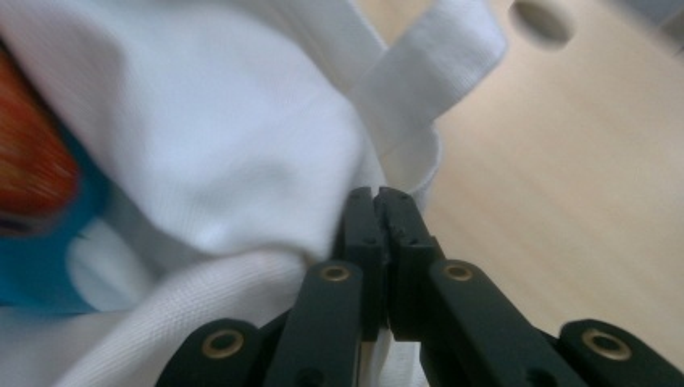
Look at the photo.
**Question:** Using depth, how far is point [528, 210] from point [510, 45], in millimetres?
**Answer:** 123 millimetres

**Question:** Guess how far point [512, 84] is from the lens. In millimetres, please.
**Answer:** 226 millimetres

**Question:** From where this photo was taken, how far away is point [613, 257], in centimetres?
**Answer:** 19.3 centimetres

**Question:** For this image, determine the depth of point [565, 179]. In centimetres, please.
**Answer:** 20.6 centimetres

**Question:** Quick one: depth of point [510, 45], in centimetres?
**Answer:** 24.1 centimetres

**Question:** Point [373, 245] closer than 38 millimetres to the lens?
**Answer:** no

